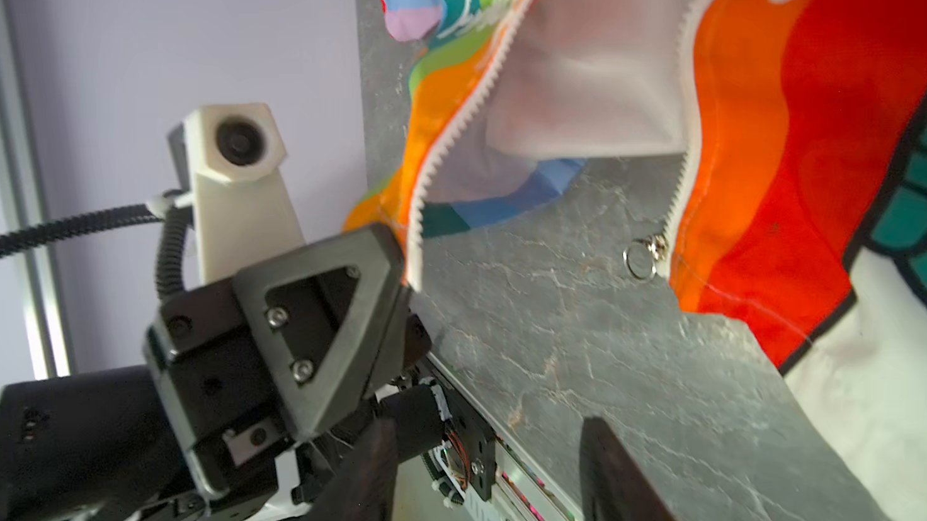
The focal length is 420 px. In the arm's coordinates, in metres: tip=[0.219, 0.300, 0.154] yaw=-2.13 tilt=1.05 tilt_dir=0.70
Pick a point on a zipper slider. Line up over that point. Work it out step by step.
Zipper slider: pixel (651, 252)
Where the gripper would land: (765, 308)
Offset right in the image ≈ -0.064 m
Offset up in the image ≈ 0.000 m
Image right, in the arm's axes = (cos(yaw), sin(yaw)) = (cos(-2.13), sin(-2.13)) = (-0.531, -0.848)
Image up, in the arm's axes = (-sin(yaw), cos(yaw)) = (0.848, -0.531)
Move = offset right × image right + offset up × image up = -0.064 × (-0.531, -0.848) + 0.000 × (0.848, -0.531) = (0.034, 0.054) m
Target = tip + move = (0.219, 0.300) + (0.034, 0.054) = (0.253, 0.354) m
Length of the move = √(0.034² + 0.054²) = 0.064 m
Lined up before the move (within 0.02 m)? 0.064 ≥ 0.02, so no
